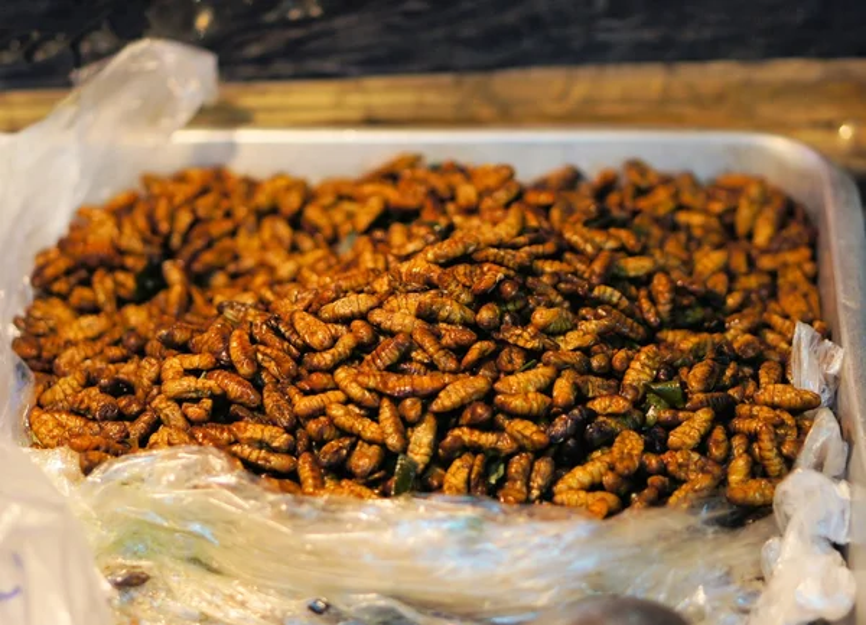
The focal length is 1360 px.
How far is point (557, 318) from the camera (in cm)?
56.4
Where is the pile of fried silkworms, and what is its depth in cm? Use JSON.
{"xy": [436, 334], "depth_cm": 55.4}
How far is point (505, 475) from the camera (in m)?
0.531
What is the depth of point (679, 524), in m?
0.512
